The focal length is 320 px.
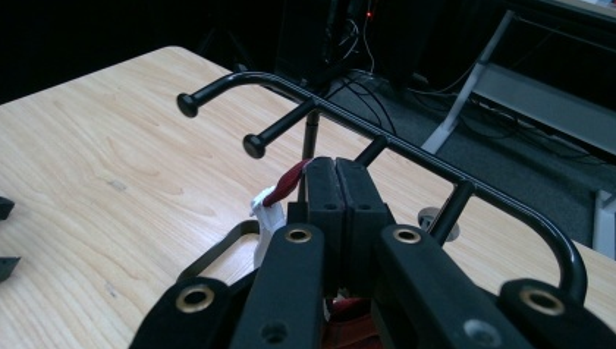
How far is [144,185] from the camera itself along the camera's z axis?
0.357m

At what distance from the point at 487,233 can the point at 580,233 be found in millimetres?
1243

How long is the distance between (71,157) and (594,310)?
592 mm

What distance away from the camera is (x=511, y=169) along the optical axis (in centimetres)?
146.9

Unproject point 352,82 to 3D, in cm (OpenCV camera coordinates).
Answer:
(25.5, -52.3, 181.8)

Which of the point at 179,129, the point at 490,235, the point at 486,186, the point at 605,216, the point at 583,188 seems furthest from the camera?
the point at 583,188

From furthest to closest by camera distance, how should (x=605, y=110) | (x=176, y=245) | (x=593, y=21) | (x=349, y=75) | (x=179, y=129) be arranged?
(x=349, y=75), (x=605, y=110), (x=593, y=21), (x=179, y=129), (x=176, y=245)

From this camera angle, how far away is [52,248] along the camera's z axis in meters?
0.293

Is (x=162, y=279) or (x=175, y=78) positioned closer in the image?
(x=162, y=279)

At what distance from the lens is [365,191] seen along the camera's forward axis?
9.1 cm

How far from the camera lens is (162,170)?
376 millimetres

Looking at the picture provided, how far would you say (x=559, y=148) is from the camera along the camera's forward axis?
1.631m

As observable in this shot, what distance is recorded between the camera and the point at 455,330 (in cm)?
4.8

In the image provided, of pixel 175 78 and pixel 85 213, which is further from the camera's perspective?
pixel 175 78

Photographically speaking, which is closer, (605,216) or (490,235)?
(490,235)

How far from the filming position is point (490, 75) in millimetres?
1364

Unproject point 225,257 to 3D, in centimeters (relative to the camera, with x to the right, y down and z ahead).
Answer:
(-7.8, 7.8, 29.7)

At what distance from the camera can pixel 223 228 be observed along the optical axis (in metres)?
0.331

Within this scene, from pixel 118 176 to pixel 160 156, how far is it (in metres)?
0.053

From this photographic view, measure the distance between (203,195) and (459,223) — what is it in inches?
11.80

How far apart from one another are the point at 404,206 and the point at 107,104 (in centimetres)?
42.8

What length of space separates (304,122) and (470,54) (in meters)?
1.529

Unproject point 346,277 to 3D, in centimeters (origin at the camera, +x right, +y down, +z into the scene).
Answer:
(1.0, 2.8, 8.5)
